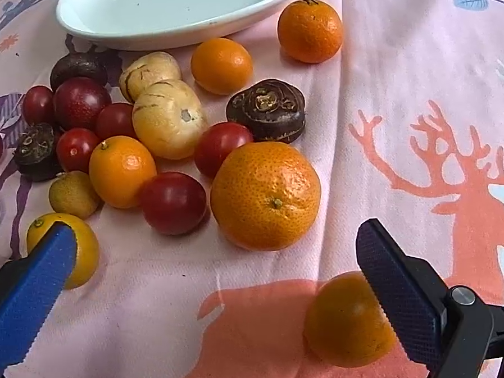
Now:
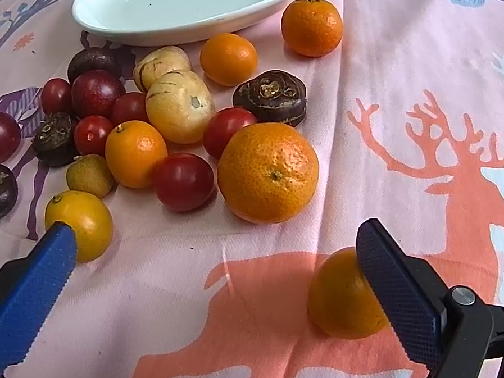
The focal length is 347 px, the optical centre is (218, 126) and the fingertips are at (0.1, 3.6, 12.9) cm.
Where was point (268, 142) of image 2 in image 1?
[267, 166]
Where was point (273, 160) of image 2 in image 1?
[273, 187]
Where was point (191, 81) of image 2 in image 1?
[181, 92]
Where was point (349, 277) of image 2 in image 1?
[350, 302]
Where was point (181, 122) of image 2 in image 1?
[170, 137]
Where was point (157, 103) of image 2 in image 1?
[145, 117]
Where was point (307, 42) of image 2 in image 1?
[305, 48]
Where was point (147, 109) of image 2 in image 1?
[134, 123]
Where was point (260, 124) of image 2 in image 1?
[258, 144]
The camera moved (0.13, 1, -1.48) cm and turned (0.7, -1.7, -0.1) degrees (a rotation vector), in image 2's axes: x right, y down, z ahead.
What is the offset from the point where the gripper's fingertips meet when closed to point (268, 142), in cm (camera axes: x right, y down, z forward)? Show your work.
In image 1: (267, 166)
Lens distortion: small
Without the rotation = (267, 166) rotated by (-0.7, 1.7, 0.1) degrees = (278, 171)
Shift in y = 171 − 142 = 29 px
Pixels from centre = 171 − 126 = 45 px
Depth = (focal length × move down − pixels from centre × move ahead) / shift = (347 × 1 − 45 × (-1.48)) / 29 = (347 − (-66.6)) / 29 = 413.6 / 29 = 14.3 cm
Right of the camera = (x − centre x) × depth / focal length = (268 − 218) × 14.3 / 347 = 2.1 cm
Down from the camera = (y − centre y) × depth / focal length = (142 − 126) × 14.3 / 347 = 0.7 cm
Offset = (right, down, depth) − fingertips = (2.1, 0.7, 14.3) − (0.1, 3.6, 12.9) = (2.0, -2.9, 1.4) cm
Between the fingers? no
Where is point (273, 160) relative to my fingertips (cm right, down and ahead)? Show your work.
In image 1: (273, 187)
Lens distortion: small
Without the rotation = (273, 187) rotated by (-0.7, 1.7, 0.1) degrees = (284, 192)
Shift in y = 192 − 160 = 32 px
Pixels from centre = 192 − 126 = 66 px
Depth = (focal length × move down − pixels from centre × move ahead) / shift = (347 × 1 − 66 × (-1.48)) / 32 = (347 − (-97.68)) / 32 = 444.68 / 32 = 13.9 cm
Right of the camera = (x − centre x) × depth / focal length = (273 − 218) × 13.9 / 347 = 2.2 cm
Down from the camera = (y − centre y) × depth / focal length = (160 − 126) × 13.9 / 347 = 1.4 cm
Offset = (right, down, depth) − fingertips = (2.2, 1.4, 13.9) − (0.1, 3.6, 12.9) = (2.1, -2.2, 1.0) cm
Between the fingers? no
